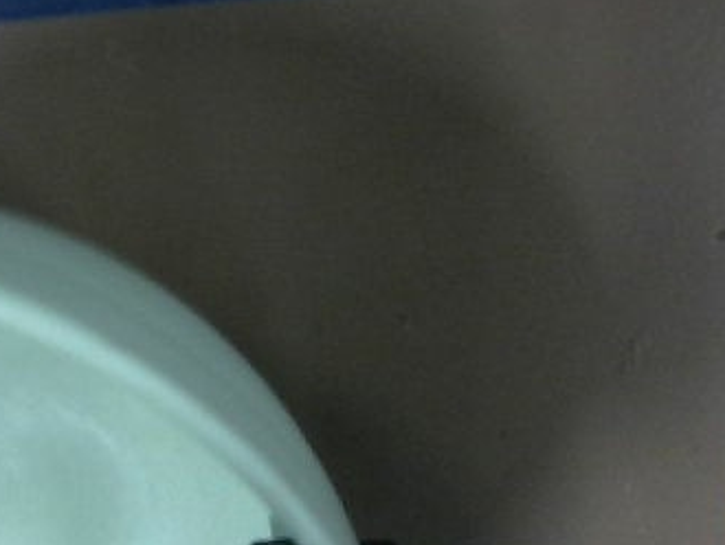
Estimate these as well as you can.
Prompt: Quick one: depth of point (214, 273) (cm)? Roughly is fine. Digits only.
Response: 16

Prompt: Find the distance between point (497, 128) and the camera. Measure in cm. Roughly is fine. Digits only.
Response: 15

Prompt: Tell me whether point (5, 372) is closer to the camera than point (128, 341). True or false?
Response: False

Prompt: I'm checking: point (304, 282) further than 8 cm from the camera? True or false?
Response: True

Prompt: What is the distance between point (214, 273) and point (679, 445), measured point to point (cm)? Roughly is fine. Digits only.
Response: 8

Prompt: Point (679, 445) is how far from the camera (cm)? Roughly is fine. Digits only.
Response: 17

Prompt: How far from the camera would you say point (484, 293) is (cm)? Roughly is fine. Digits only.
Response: 16

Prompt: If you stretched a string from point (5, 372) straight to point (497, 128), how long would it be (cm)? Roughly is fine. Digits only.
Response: 8

